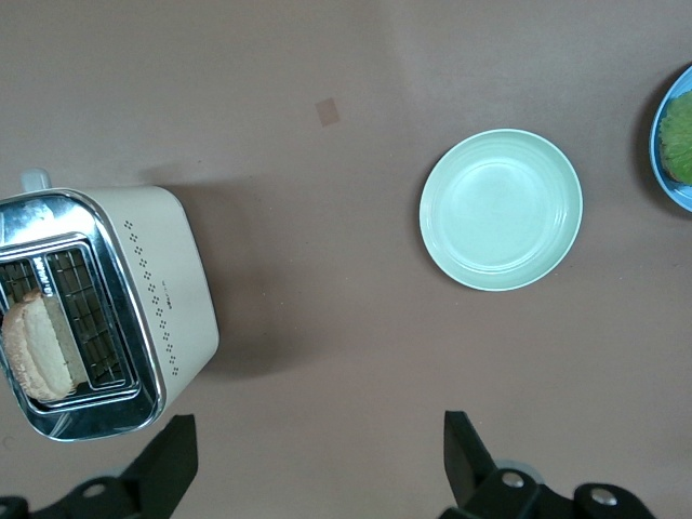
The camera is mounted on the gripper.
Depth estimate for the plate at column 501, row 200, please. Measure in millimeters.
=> approximately 527mm
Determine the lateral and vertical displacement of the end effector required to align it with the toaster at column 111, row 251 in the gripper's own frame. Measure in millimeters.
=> left 208mm and up 55mm
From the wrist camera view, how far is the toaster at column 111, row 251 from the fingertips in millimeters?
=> approximately 310mm
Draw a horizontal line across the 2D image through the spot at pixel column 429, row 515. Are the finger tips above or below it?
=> above
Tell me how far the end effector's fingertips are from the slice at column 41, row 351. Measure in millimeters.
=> approximately 342mm
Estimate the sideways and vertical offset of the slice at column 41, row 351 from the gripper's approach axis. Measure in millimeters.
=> left 269mm and down 36mm
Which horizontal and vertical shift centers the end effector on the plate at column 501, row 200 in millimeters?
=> right 201mm and up 110mm
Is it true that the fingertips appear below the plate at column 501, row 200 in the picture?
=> yes
